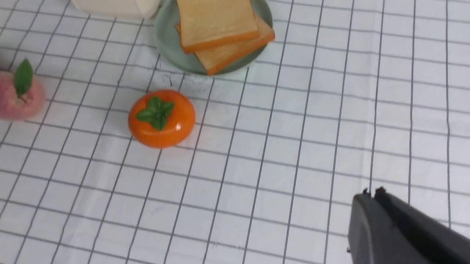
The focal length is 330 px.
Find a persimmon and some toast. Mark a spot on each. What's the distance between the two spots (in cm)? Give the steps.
Persimmon: at (161, 118), depth ≈ 42.8 cm
Toast: at (216, 22), depth ≈ 48.8 cm
Offset in the image plane ≈ 15.8 cm
Depth offset = 48.8 − 42.8 = 6.0 cm
Distance = √(offset in the image plane² + depth offset²) = √(15.8² + 6.0²) = 16.9 cm
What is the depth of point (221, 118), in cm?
48.6
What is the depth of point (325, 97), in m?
0.482
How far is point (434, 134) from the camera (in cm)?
44.6
